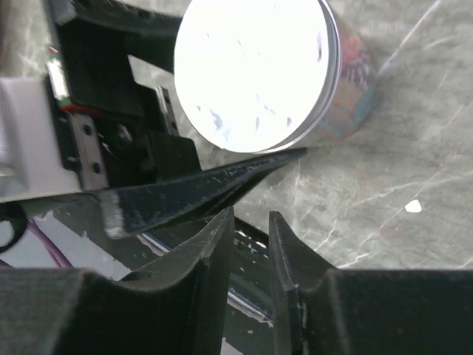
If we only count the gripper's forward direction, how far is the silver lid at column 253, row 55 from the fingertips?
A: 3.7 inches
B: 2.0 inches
B
